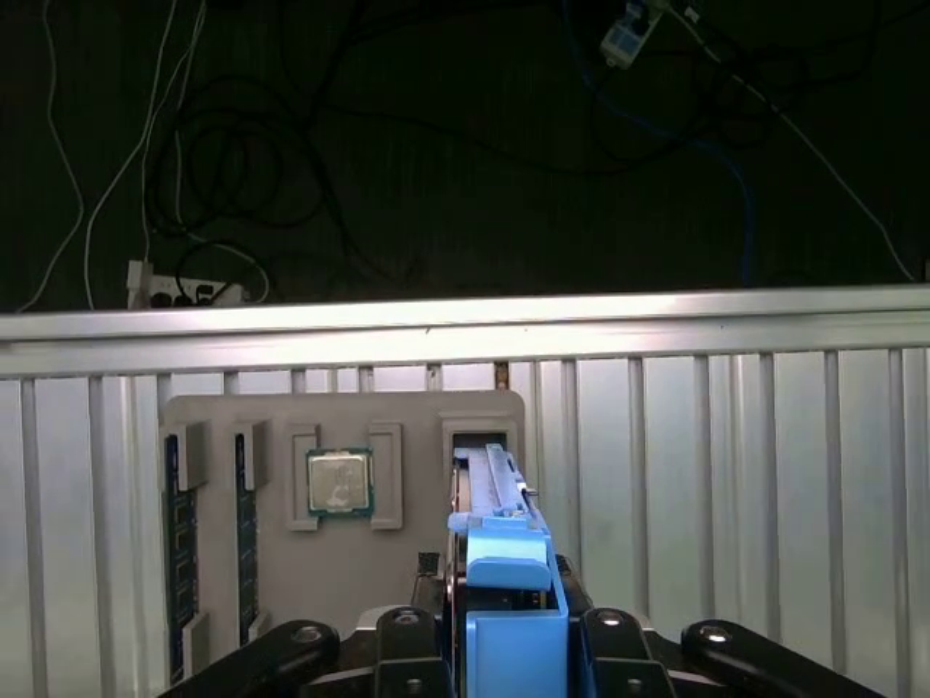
### I'm wondering whether the processor chip @ (337, 473) is less wide than 20 mm.
no

### I'd like the distance from the camera to the processor chip @ (337, 473). Reply in plain English.
319 mm or so.

